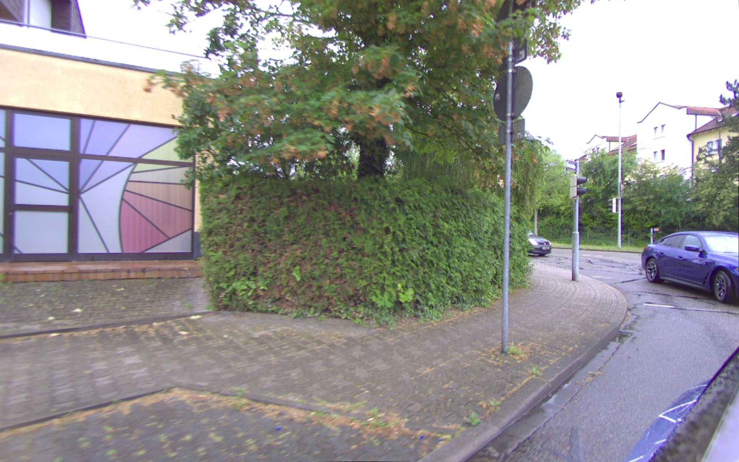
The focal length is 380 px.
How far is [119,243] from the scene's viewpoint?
8106 mm

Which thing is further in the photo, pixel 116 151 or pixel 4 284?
pixel 116 151

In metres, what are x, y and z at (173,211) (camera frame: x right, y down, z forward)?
(-4.24, -0.33, 8.48)

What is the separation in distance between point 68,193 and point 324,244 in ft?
20.2

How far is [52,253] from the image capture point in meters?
7.63

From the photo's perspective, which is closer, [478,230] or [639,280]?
[478,230]

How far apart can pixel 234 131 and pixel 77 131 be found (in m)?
5.57

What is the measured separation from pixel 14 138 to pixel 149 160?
2292 mm

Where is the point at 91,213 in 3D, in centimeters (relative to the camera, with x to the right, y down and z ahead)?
(-565, -26, 790)

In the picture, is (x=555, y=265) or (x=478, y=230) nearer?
(x=478, y=230)

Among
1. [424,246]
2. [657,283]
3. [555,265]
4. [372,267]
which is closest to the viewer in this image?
[372,267]

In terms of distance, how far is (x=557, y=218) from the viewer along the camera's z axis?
34834mm

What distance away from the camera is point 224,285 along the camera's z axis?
17.7 ft

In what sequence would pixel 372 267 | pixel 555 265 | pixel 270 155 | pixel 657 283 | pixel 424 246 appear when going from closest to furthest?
1. pixel 270 155
2. pixel 372 267
3. pixel 424 246
4. pixel 657 283
5. pixel 555 265

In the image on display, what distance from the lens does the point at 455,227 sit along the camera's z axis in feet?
19.3

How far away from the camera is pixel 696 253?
9.12 m

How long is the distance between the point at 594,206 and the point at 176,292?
35.5 metres

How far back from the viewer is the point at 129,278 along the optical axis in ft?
22.8

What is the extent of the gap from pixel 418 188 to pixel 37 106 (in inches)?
299

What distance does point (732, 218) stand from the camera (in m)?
27.2

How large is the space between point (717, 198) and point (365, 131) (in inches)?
1378

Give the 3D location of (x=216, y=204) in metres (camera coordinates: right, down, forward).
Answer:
(-2.07, -0.30, 5.36)

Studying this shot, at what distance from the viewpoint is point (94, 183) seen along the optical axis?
795 cm
